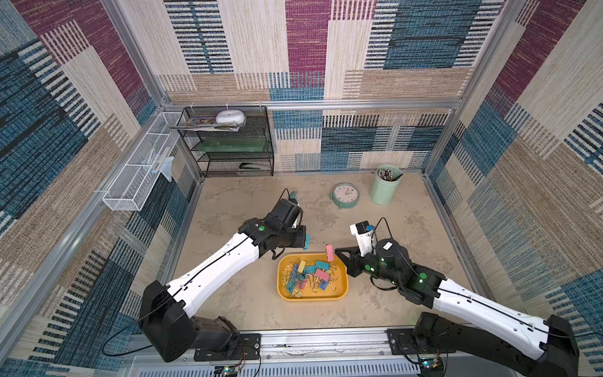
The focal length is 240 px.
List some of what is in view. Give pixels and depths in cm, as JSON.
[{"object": "black wire mesh shelf", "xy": [236, 140], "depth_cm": 107.4}, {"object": "white wire mesh basket", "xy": [129, 191], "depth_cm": 71.2}, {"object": "pens in holder", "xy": [387, 175], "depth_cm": 97.7}, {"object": "magazines on shelf", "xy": [195, 123], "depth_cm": 92.8}, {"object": "white round device", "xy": [230, 116], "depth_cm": 90.8}, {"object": "mint green alarm clock", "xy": [344, 195], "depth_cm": 110.0}]
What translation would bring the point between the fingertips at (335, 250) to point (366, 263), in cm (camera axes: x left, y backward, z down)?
-7.1, 10.0, 1.3
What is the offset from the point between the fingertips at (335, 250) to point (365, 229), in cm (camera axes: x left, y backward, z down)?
-6.9, 9.2, -7.7
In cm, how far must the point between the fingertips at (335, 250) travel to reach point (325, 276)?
17.4
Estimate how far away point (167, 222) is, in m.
0.99
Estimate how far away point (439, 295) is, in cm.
51.6
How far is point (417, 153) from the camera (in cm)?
118.7
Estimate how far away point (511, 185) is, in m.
0.76
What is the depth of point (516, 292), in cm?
75.5
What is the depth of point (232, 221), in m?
1.06
